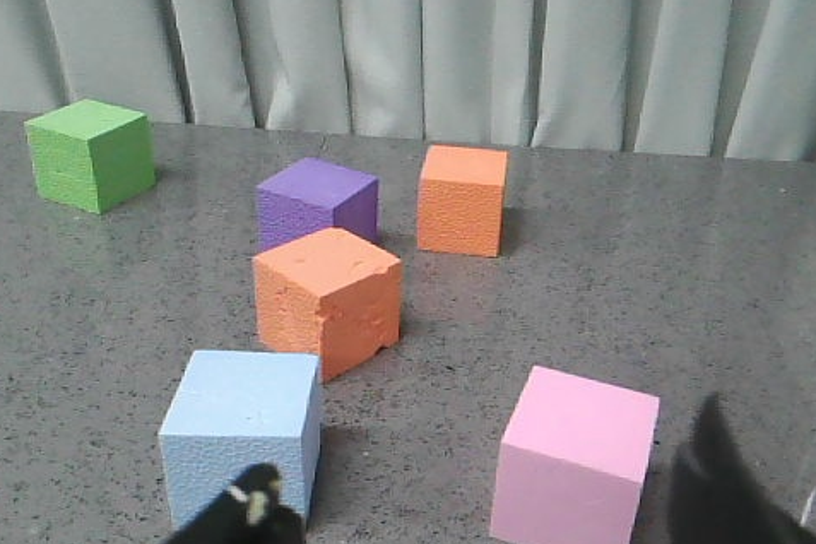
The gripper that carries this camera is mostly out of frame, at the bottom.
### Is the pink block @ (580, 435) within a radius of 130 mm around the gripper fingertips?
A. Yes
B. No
B

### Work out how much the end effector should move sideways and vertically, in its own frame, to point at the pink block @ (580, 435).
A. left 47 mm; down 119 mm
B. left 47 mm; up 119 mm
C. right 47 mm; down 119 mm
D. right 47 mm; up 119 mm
C

